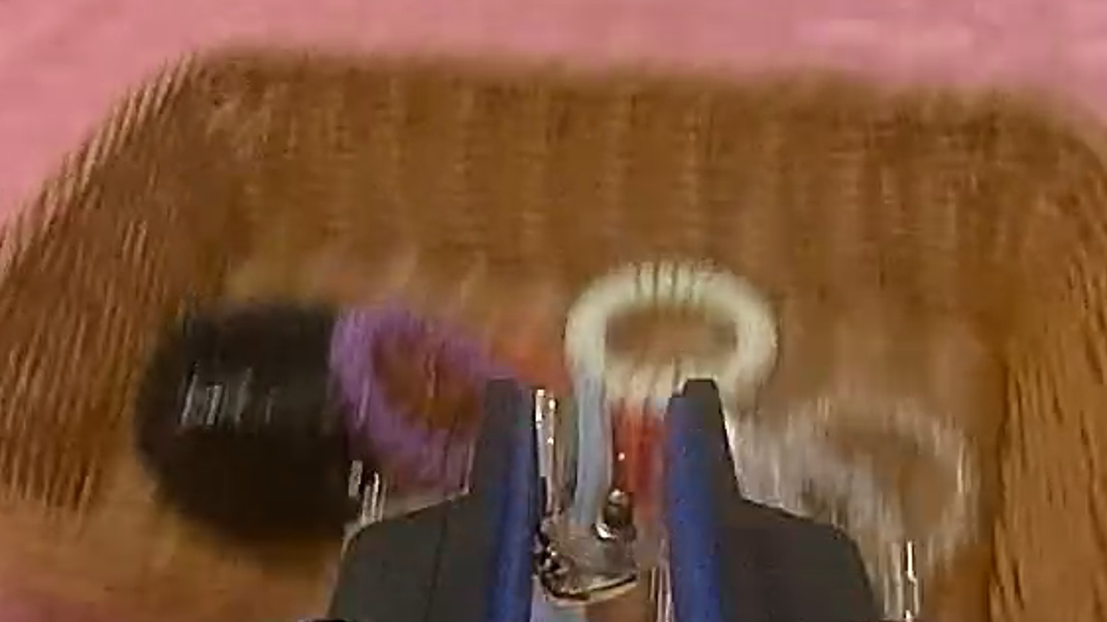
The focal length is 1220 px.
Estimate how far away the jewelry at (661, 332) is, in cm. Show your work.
True size ≈ 5.4 cm
Endpoints: (566, 325), (776, 341)
Apparent size = √((776 − 566)² + (341 − 325)²) = 211 px
Depth = focal length × true size ÷ apparent size = 1220 × 5.4 ÷ 211 = 31.2 cm
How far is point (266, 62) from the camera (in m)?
0.36
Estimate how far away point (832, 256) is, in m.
0.33
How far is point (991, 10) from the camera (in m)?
0.45
